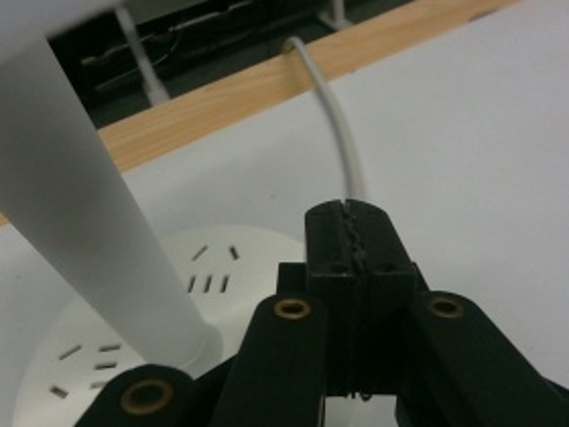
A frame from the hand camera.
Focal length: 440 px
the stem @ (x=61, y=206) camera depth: 84 mm
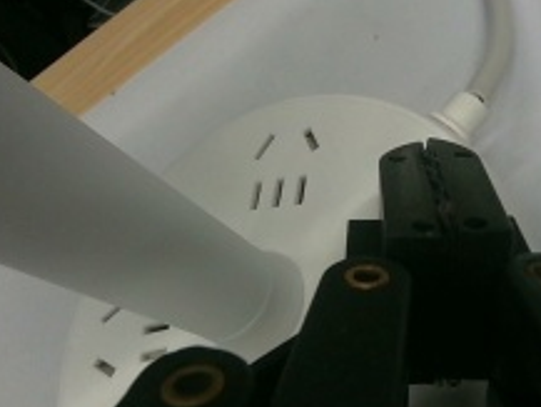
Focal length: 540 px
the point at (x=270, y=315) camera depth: 106 mm
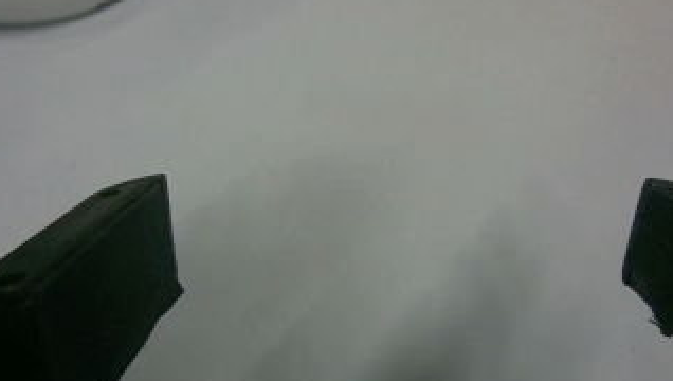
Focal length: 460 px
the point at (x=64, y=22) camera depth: 194 mm
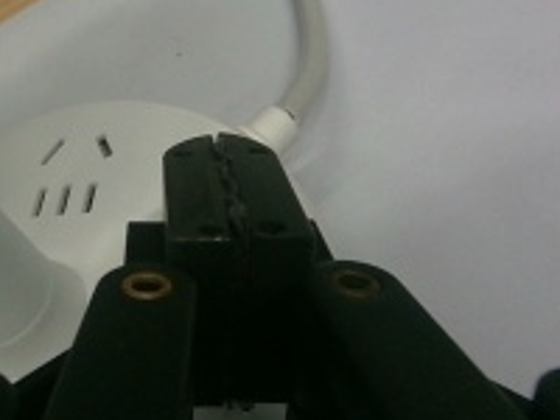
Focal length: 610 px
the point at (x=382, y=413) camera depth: 57 mm
